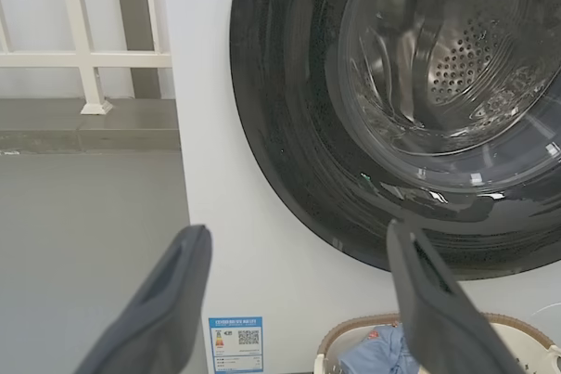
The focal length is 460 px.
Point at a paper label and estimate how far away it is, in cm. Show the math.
Location: (236, 331)
Endpoints: (211, 346), (261, 345)
Size in pixels = √((261 - 211)² + (346 - 345)²) = 50 px
Actual size ≈ 6.1 cm
Depth = focal length · actual size / size in pixels = 460 · 6.1 / 50 = 56.1 cm
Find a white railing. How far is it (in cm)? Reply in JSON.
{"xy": [80, 58], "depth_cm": 110.7}
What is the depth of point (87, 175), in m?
1.05
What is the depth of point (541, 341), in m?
0.53
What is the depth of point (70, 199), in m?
0.96
